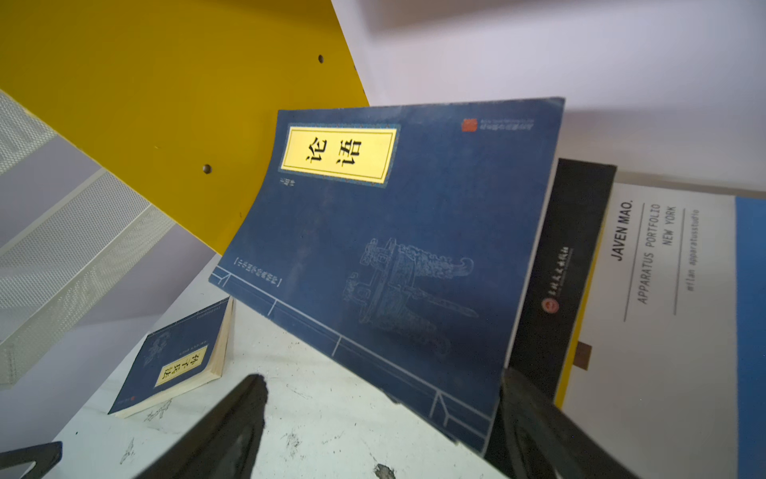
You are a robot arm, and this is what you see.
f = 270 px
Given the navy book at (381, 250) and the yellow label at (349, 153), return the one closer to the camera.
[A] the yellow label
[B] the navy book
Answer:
B
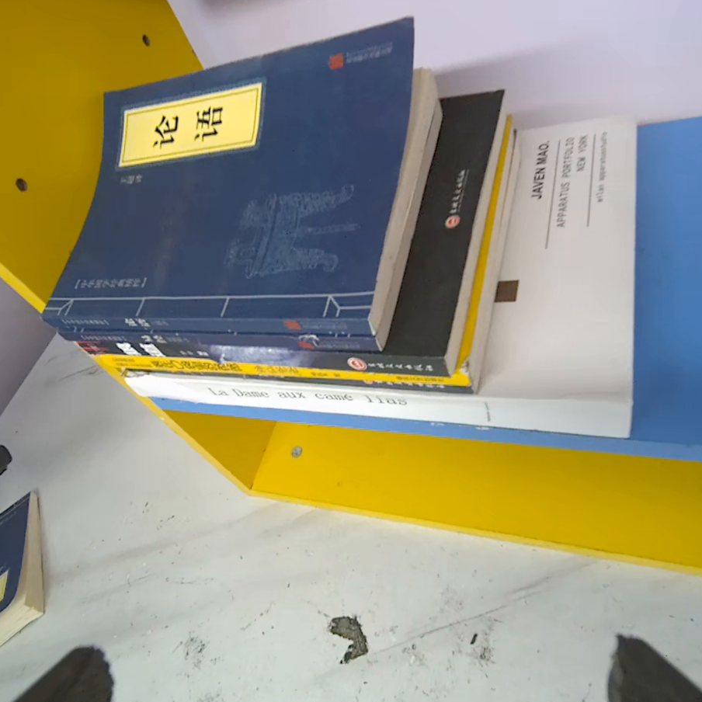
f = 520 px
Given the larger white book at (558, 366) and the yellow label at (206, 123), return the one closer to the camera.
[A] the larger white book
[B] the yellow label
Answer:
A
